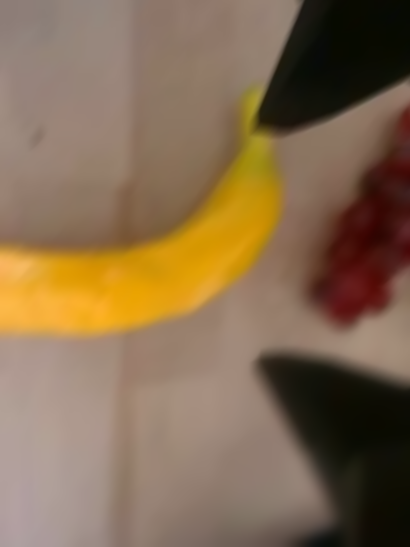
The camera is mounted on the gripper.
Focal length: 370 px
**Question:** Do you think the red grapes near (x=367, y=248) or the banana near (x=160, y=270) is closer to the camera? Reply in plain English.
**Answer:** Of the red grapes near (x=367, y=248) and the banana near (x=160, y=270), the camera is closer to the banana.

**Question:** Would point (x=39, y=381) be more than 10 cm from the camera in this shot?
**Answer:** yep

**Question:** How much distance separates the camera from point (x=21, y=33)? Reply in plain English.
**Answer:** The z-distance from the camera to point (x=21, y=33) is 14 cm.

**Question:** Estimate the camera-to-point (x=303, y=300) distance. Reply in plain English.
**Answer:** The distance from the camera to point (x=303, y=300) is 21 cm.

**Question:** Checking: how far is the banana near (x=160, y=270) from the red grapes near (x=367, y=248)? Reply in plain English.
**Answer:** Taking depth into account, the banana near (x=160, y=270) and the red grapes near (x=367, y=248) are 11 cm apart.

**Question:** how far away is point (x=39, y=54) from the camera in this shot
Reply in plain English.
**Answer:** The distance between the lens and point (x=39, y=54) is 14 cm.

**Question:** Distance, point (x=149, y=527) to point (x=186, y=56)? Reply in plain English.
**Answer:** In the real scene, point (x=149, y=527) and point (x=186, y=56) are separated by 23 cm, point to point.

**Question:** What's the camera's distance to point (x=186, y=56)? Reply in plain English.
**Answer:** The distance from the camera to point (x=186, y=56) is 16 cm.

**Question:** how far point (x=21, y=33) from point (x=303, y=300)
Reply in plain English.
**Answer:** The estimated distance from point (x=303, y=300) to point (x=21, y=33) is 18 cm.

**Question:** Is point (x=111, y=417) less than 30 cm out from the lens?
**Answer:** yep

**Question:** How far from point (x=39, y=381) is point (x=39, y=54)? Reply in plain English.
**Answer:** The distance from point (x=39, y=54) to point (x=39, y=381) is 13 cm.

